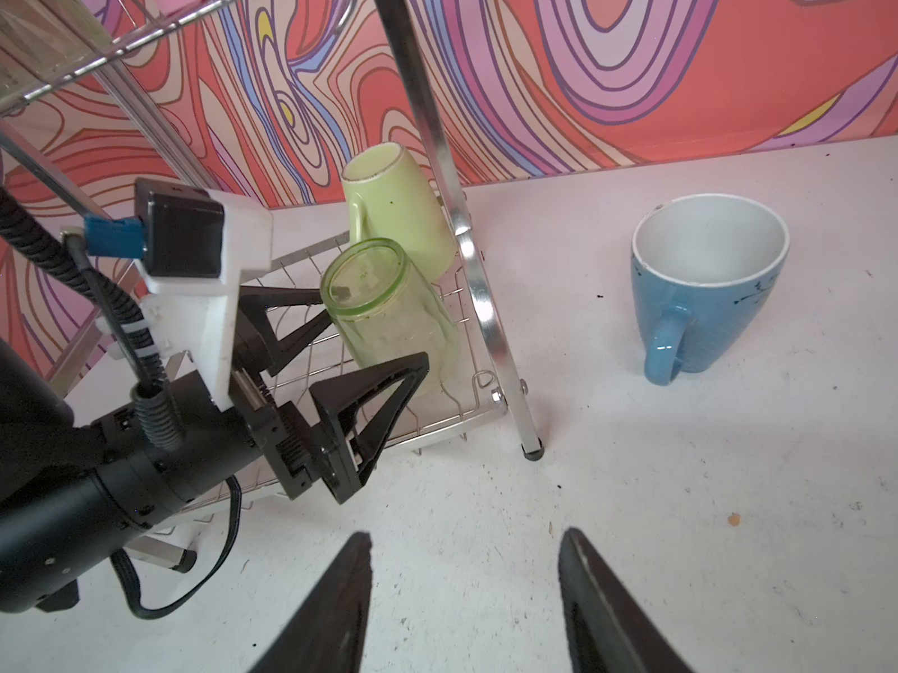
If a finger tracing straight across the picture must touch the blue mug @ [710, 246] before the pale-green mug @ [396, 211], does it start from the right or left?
right
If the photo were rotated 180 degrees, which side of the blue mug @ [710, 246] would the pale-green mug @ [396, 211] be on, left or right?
right
